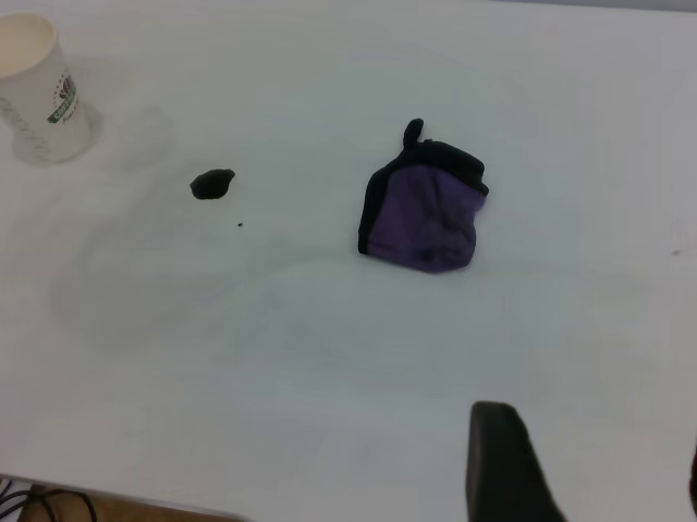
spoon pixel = not in this picture
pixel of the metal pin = not in the image
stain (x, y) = (211, 184)
